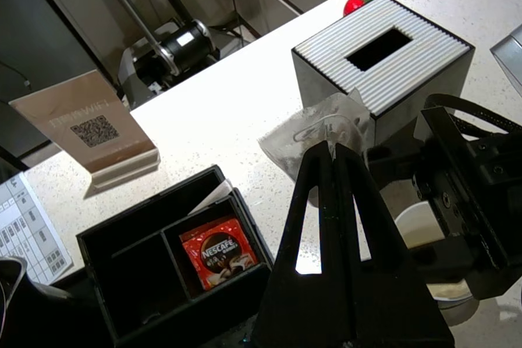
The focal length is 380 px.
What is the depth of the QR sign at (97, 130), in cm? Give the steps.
Actual size ≈ 4.6 cm
Edge pixels: (79, 138), (112, 125)
Apparent size = √((112 - 79)² + (138 - 125)²) = 35 px
Distance = focal length · actual size / apparent size = 380 · 4.6 / 35 = 49.9 cm
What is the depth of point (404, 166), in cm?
23.0
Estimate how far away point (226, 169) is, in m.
0.519
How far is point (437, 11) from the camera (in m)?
0.637
